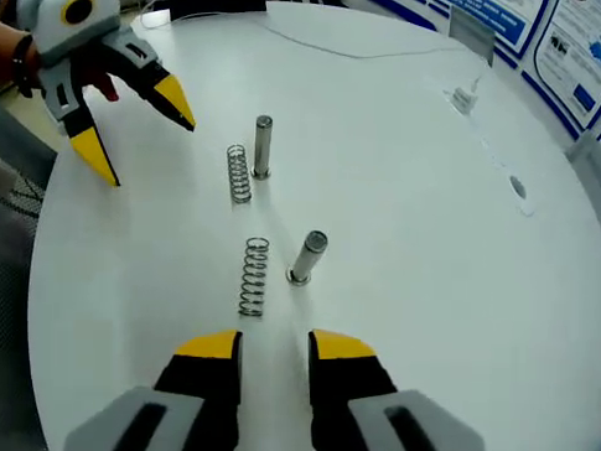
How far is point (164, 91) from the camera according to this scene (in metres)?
0.155

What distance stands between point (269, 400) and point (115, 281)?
0.132 m

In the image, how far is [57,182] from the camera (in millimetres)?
172

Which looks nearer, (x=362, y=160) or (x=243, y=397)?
(x=243, y=397)

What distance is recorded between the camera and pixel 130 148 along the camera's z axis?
8.10 inches

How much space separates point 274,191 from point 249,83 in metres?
0.166

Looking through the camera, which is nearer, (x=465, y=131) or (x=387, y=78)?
(x=465, y=131)

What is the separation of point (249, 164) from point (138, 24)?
54.4cm

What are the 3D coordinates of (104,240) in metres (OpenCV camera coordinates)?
(-0.150, 0.014, 0.160)

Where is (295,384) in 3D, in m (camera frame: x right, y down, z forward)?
(-0.001, 0.101, 0.143)

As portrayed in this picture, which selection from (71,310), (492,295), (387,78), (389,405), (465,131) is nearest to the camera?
(389,405)

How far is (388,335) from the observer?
0.551 feet

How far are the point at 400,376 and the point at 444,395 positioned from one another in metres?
0.049

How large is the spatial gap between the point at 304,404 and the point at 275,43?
1.525ft

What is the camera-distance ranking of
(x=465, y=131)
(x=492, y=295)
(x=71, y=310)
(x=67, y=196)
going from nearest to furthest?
(x=71, y=310) → (x=67, y=196) → (x=492, y=295) → (x=465, y=131)

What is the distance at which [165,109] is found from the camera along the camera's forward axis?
16.7cm

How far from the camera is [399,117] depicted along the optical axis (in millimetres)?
298

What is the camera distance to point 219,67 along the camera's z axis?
0.294 metres

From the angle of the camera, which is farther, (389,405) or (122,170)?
(122,170)

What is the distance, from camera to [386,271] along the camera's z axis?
0.192 m

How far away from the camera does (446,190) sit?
0.817 feet

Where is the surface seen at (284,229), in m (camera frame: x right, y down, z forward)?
(-0.012, 0.003, 0.194)

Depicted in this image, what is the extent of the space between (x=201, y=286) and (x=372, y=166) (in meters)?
0.185
